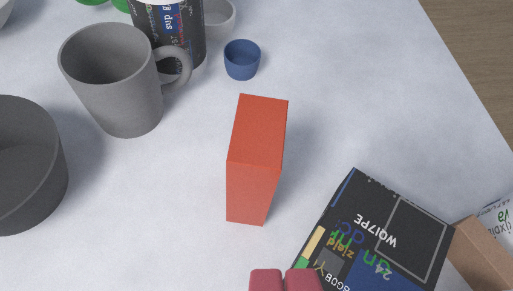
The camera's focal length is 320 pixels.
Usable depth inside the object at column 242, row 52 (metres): 0.025
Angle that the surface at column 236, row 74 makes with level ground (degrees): 83
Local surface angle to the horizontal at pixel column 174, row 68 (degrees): 90
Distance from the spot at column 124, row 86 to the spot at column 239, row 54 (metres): 0.162
